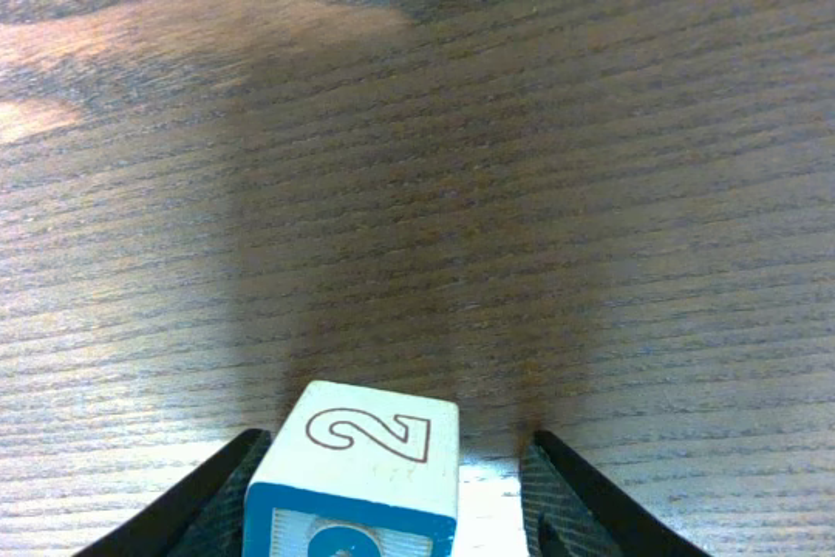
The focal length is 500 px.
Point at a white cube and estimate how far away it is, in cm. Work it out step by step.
Position in the image: (353, 488)
Endpoints: (259, 468), (456, 468)
Apparent size = 456 − 259 = 197 px
True size ≈ 2.9 cm
Depth = focal length × true size ÷ apparent size = 500 × 2.9 ÷ 197 = 7.4 cm
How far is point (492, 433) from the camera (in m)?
0.097
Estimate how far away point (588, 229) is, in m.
0.085
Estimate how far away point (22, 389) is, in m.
0.108
